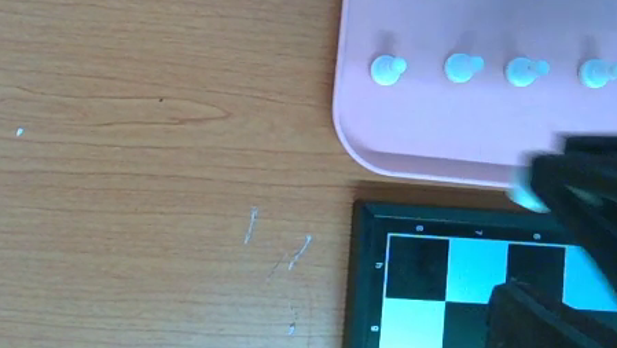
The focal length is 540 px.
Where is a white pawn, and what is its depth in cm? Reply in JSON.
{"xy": [521, 72], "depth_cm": 28.5}
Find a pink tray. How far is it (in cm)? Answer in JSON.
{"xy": [418, 8], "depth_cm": 28.9}
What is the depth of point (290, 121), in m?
0.29
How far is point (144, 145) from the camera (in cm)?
28.1
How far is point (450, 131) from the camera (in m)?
0.29
